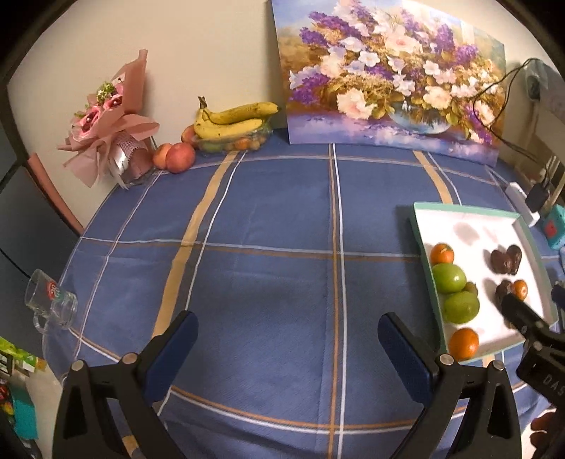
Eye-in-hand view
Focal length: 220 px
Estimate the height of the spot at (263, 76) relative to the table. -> ~15.4cm
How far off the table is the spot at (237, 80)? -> ~15.5cm
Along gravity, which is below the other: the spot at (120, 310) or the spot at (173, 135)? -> The spot at (120, 310)
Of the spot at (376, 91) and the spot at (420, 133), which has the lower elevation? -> The spot at (420, 133)
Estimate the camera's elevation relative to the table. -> ~23.9cm
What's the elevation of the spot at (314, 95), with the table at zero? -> ~10.9cm
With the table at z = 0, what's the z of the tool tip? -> ~11.3cm
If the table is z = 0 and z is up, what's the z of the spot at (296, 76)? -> ~15.6cm
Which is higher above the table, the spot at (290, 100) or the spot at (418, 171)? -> The spot at (290, 100)
